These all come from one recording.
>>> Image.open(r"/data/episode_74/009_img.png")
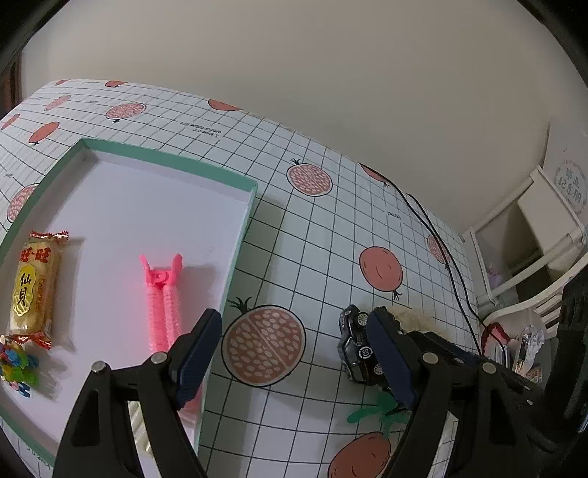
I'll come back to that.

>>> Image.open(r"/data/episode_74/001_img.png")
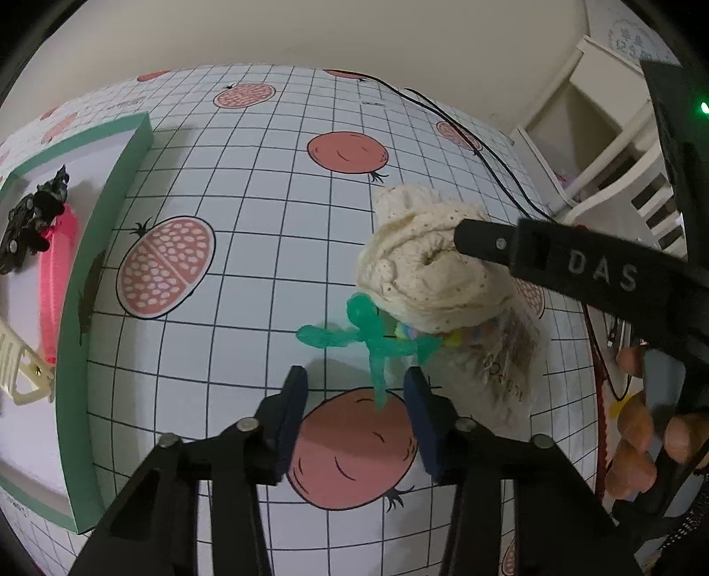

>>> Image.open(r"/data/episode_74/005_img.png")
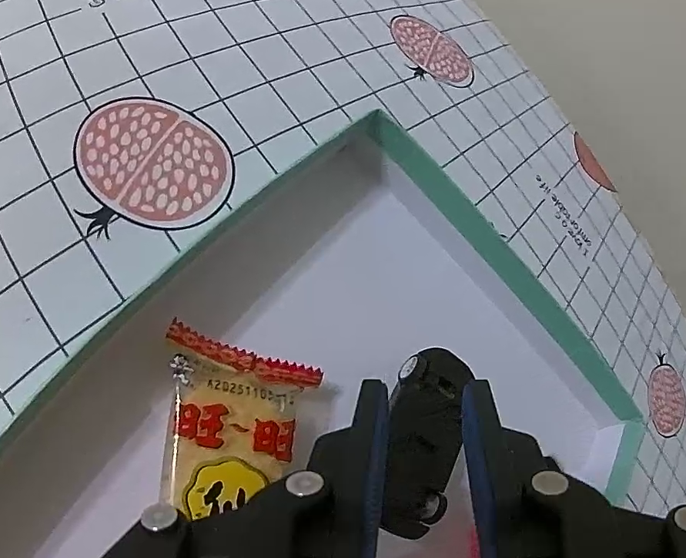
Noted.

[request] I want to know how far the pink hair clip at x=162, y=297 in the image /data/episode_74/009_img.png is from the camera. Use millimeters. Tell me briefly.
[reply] Roughly 128 millimeters.
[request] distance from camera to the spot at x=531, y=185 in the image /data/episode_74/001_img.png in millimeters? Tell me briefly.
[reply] Roughly 286 millimeters.
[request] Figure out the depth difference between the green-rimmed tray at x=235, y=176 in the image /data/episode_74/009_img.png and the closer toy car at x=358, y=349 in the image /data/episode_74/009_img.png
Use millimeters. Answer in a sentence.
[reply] The gap is 47 millimeters.
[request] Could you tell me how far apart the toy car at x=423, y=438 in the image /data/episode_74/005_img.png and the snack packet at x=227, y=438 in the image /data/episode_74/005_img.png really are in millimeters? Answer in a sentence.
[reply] They're about 71 millimeters apart.
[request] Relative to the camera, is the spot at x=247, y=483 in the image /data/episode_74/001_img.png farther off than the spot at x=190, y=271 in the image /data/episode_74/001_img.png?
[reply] no
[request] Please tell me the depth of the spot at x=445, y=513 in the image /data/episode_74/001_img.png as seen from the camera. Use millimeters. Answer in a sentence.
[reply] It's roughly 116 millimeters from the lens.
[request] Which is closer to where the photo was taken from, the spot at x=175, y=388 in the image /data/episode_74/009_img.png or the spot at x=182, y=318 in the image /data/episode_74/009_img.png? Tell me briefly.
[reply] Looks like the spot at x=175, y=388 in the image /data/episode_74/009_img.png.
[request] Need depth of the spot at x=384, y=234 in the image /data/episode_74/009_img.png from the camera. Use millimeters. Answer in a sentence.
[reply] It's roughly 299 millimeters from the lens.
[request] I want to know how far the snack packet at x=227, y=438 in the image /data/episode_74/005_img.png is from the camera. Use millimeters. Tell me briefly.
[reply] Looks like 134 millimeters.
